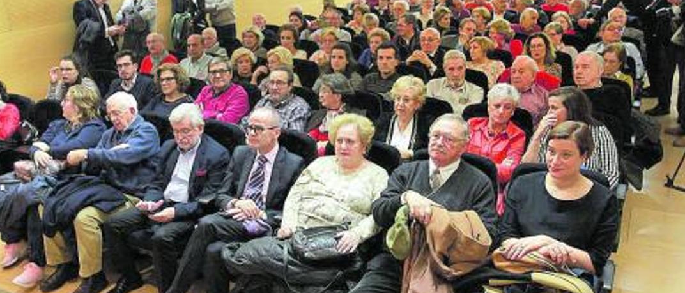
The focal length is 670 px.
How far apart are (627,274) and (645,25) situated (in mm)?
3824

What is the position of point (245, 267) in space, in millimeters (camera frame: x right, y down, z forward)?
(-443, 552, 3026)

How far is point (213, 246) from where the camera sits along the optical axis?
3.20 metres

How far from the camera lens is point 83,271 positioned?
11.7ft

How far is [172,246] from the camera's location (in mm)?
3365

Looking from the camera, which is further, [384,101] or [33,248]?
[384,101]

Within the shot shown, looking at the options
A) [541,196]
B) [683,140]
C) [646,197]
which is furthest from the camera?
[683,140]

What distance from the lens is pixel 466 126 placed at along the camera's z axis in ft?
9.71

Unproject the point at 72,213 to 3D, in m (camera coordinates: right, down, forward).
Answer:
(-1.45, 0.36, 3.54)

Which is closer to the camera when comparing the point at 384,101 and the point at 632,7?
the point at 384,101

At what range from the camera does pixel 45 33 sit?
22.5 feet

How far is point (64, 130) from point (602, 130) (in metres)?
3.13

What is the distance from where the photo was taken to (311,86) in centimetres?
569

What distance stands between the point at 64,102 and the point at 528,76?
2958 millimetres

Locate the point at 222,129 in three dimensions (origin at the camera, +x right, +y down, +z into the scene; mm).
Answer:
(-711, -99, 3938)

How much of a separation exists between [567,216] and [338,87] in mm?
1952

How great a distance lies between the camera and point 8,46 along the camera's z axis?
650 centimetres

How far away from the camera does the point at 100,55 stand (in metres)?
6.90

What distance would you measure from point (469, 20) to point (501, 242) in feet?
13.3

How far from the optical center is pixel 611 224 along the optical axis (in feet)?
8.60

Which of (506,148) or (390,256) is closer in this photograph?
(390,256)

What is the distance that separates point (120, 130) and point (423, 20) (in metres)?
5.33

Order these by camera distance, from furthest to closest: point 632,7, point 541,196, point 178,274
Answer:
point 632,7, point 178,274, point 541,196
